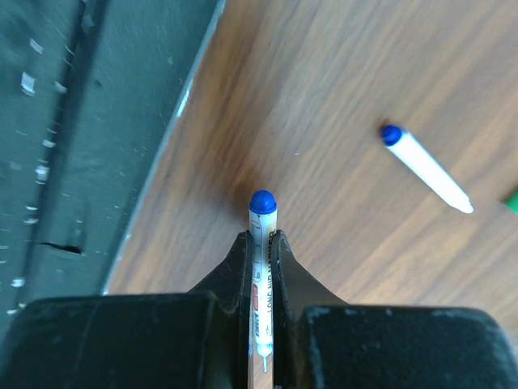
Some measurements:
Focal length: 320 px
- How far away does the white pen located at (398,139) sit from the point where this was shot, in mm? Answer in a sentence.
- Looking through the camera, the white pen located at (398,139) is about 140 millimetres away.
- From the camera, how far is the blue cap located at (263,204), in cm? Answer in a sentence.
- In camera coordinates, the blue cap located at (263,204) has a depth of 12.9 centimetres.
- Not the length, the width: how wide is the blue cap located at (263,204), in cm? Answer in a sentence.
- Side to side, the width of the blue cap located at (263,204) is about 1.0 centimetres.
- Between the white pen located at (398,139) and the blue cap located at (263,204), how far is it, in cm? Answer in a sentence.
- The segment joining the blue cap located at (263,204) and the white pen located at (398,139) has a length of 6.7 centimetres.
